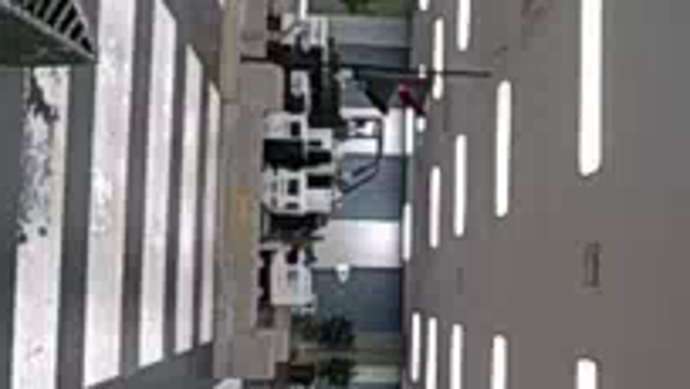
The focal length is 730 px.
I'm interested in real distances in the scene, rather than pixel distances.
est. distance the spot at (671, 312) to the spot at (610, 248): 87 centimetres.
the spot at (184, 170) to the spot at (99, 25) depth separation: 195 centimetres.
depth at the spot at (478, 255): 772 centimetres.
closest to lens, the spot at (610, 248) or the spot at (350, 383): The spot at (610, 248).
depth reading for the spot at (475, 238): 786 centimetres.
depth of the spot at (671, 312): 335 centimetres.
